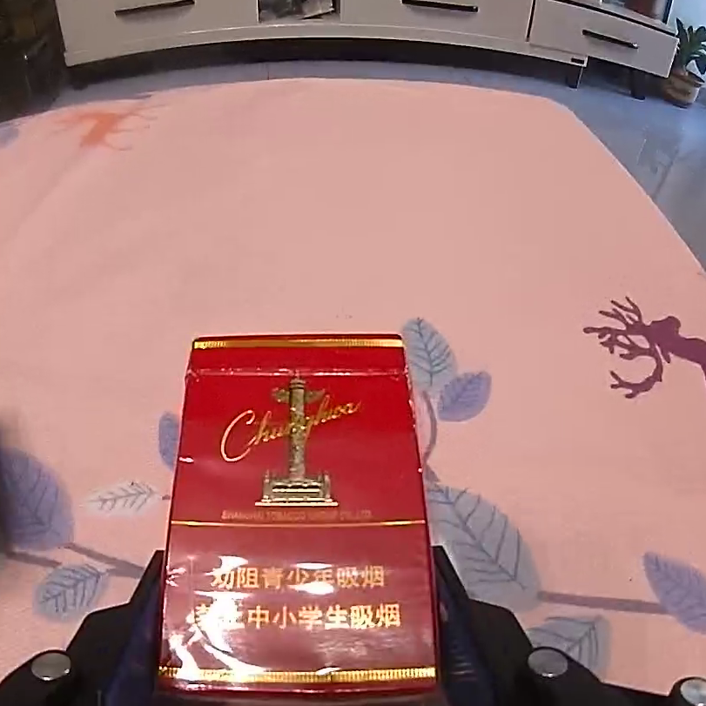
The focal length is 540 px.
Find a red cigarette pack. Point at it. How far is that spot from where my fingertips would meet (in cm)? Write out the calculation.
Where the fingertips would meet: pixel (308, 574), depth ~ 12.9 cm
Red cigarette pack: pixel (299, 554), depth ~ 10.8 cm
Ahead = object depth - fingertip depth = 10.8 - 12.9 = -2.1 cm
Right of the fingertips ~ -0.2 cm
Down from the fingertips ~ -1.0 cm
Straight-line distance = sqrt(ahead**2 + right**2 + down**2) = sqrt((-2.1)**2 + (-0.2)**2 + (-1.0)**2) = 2.3 cm
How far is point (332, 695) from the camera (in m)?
0.094
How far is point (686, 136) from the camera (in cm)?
129.0
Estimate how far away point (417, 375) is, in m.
0.162
